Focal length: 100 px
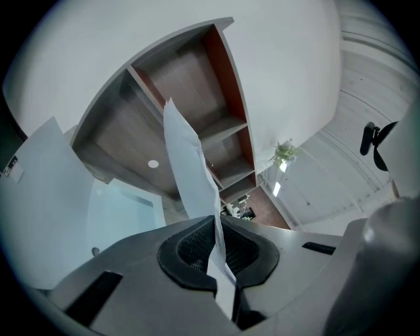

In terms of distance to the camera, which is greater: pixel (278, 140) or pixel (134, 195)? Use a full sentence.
Seen from the camera, of pixel (278, 140) and pixel (134, 195) the further one is pixel (278, 140).
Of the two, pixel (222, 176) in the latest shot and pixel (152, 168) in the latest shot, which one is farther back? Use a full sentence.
Of pixel (222, 176) in the latest shot and pixel (152, 168) in the latest shot, the camera is farther from pixel (222, 176) in the latest shot.
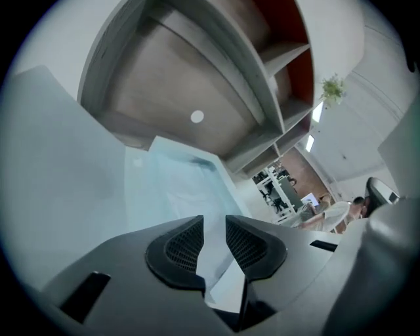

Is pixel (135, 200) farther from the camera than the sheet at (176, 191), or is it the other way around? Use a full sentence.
In terms of distance to the camera, between pixel (135, 200) and the sheet at (176, 191) the larger belongs to the sheet at (176, 191).
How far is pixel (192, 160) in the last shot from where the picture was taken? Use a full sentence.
The z-distance from the camera to pixel (192, 160) in the last shot is 305 millimetres.
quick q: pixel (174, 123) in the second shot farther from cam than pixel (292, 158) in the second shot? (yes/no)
no
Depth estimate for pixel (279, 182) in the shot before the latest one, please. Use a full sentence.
The camera depth at pixel (279, 182) in the shot before the latest one is 3586 millimetres.
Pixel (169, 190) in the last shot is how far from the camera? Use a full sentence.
The camera sees pixel (169, 190) in the last shot at a depth of 208 millimetres.
